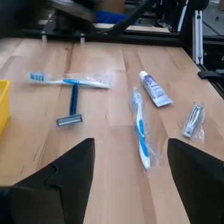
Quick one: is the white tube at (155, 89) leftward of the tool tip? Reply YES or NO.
NO
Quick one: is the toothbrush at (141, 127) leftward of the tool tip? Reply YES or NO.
NO
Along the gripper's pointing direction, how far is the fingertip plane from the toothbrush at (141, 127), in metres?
about 0.192 m
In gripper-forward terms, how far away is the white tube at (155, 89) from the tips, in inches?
about 11.2 in
